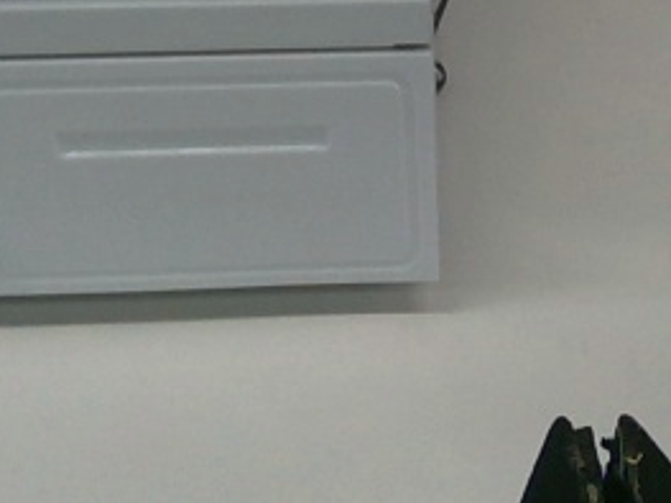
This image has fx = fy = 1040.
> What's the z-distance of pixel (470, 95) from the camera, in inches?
About 19.8 in.
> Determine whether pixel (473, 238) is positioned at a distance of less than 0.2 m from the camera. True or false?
False.
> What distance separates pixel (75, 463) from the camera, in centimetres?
Looks like 30.5 cm.
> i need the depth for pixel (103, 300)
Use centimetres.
36.9 cm from the camera.
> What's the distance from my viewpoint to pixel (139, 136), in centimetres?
About 31.8 cm.
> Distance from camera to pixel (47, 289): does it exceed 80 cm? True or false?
False.
